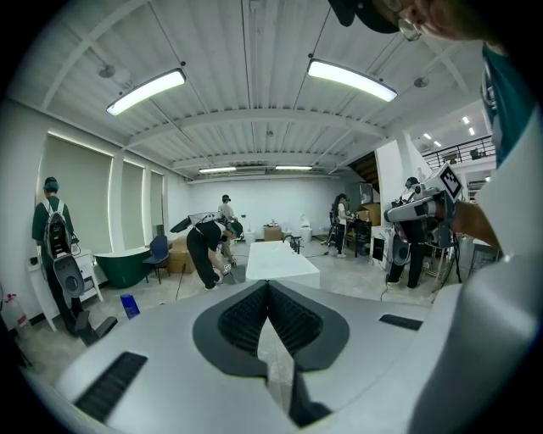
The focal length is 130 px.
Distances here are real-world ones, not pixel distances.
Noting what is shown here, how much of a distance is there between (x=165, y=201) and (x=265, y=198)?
3596 mm

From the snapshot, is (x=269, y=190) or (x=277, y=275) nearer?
(x=277, y=275)

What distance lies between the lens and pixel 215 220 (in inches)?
70.12

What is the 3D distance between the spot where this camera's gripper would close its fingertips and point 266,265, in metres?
1.474

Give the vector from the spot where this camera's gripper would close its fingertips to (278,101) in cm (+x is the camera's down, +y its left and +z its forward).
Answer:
(-191.0, -13.3, 153.2)

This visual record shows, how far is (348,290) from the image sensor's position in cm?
162.7

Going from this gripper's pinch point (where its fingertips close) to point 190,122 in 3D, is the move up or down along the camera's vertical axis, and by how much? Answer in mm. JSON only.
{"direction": "up", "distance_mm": 1707}

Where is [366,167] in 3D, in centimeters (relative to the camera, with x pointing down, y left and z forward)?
(-172.2, -334.3, 369.0)

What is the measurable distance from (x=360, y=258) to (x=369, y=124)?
10.226ft

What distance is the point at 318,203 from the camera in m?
5.093

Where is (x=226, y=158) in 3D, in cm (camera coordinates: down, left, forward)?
(-177.3, 131.8, 356.0)

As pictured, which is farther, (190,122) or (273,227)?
(273,227)

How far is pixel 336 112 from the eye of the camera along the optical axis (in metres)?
1.831

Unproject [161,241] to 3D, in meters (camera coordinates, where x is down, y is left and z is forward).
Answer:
(0.501, 2.213, 2.146)

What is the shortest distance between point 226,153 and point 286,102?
238.7 cm

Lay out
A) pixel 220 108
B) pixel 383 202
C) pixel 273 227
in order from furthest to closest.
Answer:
pixel 273 227 > pixel 383 202 > pixel 220 108

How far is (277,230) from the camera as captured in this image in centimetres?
463.9

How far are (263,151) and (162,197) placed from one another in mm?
3615

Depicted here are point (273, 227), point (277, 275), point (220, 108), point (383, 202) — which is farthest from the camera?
point (273, 227)

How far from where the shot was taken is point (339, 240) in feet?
10.034

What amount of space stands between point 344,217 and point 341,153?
225.6 cm

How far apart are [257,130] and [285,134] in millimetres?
671

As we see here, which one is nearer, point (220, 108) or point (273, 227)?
point (220, 108)

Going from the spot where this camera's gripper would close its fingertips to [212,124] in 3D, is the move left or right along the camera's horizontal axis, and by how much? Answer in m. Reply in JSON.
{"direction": "left", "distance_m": 0.997}

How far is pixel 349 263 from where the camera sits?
2.565m

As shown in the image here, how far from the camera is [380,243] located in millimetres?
2086

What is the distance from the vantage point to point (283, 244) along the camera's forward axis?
95.54 inches
